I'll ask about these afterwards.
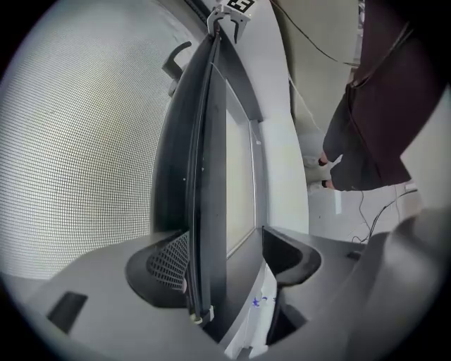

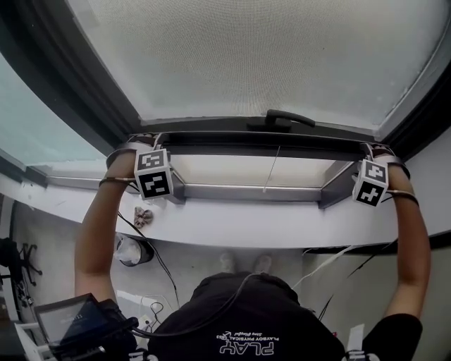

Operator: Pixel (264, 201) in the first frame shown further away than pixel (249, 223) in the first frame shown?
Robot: yep
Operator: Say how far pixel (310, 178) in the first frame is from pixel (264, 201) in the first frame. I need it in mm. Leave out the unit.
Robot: 619
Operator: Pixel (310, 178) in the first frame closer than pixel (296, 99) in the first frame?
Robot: nope
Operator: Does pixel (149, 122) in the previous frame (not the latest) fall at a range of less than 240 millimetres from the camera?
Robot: yep
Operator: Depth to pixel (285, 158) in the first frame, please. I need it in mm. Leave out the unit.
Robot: 714
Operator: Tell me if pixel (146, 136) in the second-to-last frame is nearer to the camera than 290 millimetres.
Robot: yep
